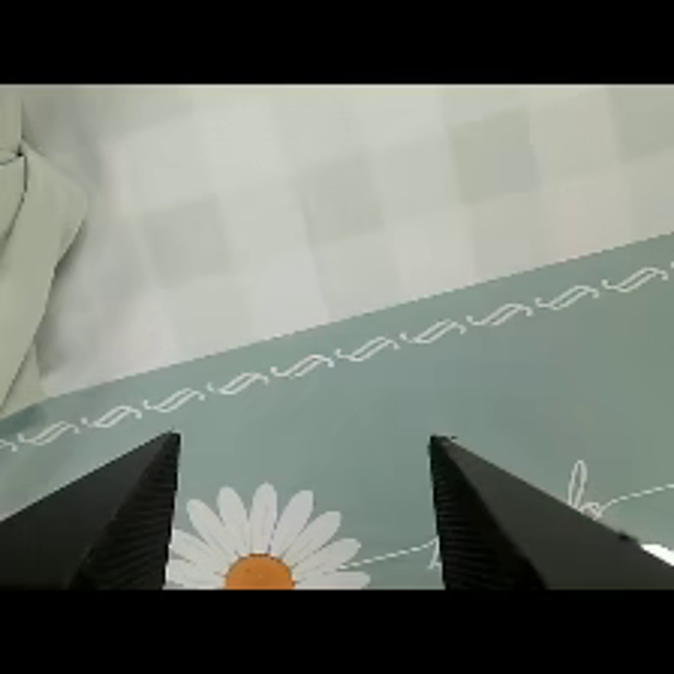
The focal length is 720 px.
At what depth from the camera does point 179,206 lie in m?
0.36

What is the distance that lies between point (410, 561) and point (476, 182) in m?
0.21

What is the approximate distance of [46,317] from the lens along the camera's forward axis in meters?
0.37

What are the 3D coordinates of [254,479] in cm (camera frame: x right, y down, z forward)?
(-3.2, 7.1, 39.0)

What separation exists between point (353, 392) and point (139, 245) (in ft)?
0.44

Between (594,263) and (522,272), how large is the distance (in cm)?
3.7

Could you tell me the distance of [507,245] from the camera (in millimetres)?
367

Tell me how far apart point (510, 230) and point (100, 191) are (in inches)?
8.13

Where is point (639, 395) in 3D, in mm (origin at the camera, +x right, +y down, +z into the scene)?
(171, 25, 380)

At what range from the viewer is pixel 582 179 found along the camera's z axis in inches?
14.18

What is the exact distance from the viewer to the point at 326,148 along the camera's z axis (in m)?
0.36

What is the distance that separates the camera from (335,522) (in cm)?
39.4

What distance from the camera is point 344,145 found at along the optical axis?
35.7cm

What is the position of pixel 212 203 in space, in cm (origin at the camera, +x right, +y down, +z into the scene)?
(-5.1, -7.3, 36.3)

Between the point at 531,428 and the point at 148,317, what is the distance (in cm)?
20.9

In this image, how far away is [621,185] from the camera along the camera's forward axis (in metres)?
0.36

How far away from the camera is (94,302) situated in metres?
0.37

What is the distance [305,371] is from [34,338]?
0.14 meters
